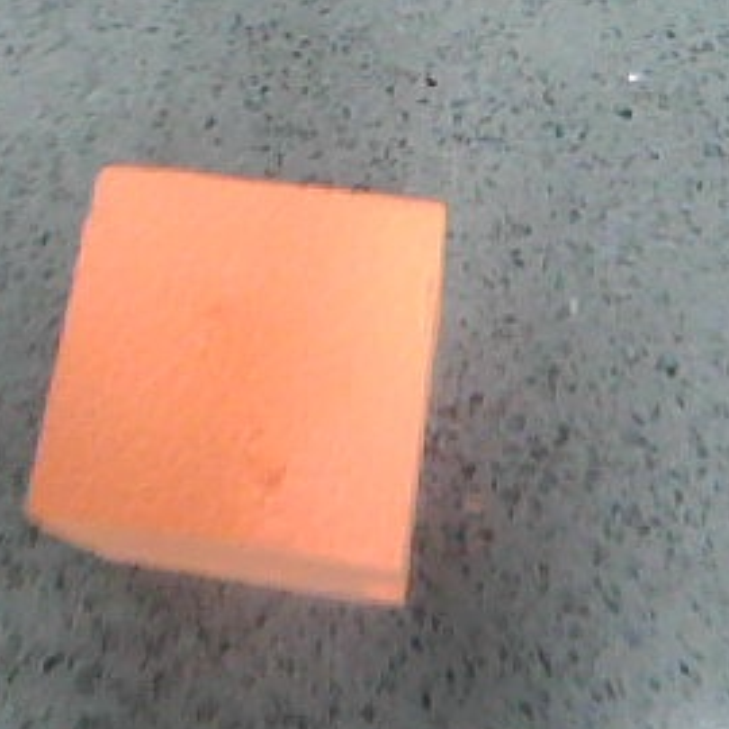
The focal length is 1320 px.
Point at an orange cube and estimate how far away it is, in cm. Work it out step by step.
Position in the image: (244, 371)
Opposite edges: (62, 358), (429, 404)
Span in pixels = √((429 − 62)² + (404 − 358)²) = 370 px
Physical span ≈ 5.9 cm
Depth = focal length × physical span ÷ span in pixels = 1320 × 5.9 ÷ 370 = 21.0 cm
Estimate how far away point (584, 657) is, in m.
0.25
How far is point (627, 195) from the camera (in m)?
0.27
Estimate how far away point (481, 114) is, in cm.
28.4
